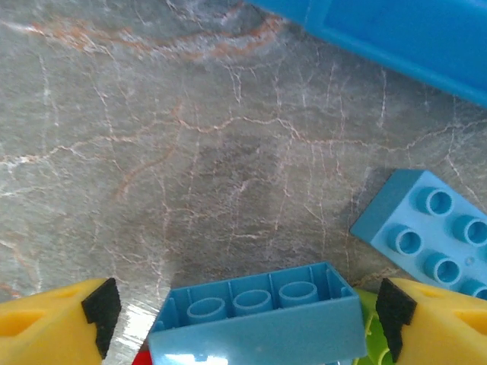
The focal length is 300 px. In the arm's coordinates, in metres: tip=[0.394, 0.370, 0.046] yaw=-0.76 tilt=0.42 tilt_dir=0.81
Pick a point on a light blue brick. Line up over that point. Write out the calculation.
Light blue brick: at (255, 323)
Spot straight below the gripper: (247, 286)
Gap right in the image: about 0.002 m
Gap up in the image: about -0.006 m
Image right, in the arm's axes = (cos(yaw), sin(yaw)) = (cos(-0.76), sin(-0.76)) = (0.725, -0.689)
Image up, in the arm's axes = (-sin(yaw), cos(yaw)) = (0.689, 0.725)
Move = gap right * image right + gap up * image up = 0.002 * (0.725, -0.689) + (-0.006) * (0.689, 0.725) = (-0.003, -0.006) m
Goal = tip + move = (0.394, 0.370) + (-0.003, -0.006) = (0.391, 0.364) m
Length of the move = sqrt((-0.003)^2 + (-0.006)^2) = 0.007 m
Lined up before moving (within 0.02 m)? 0.007 < 0.02, so yes
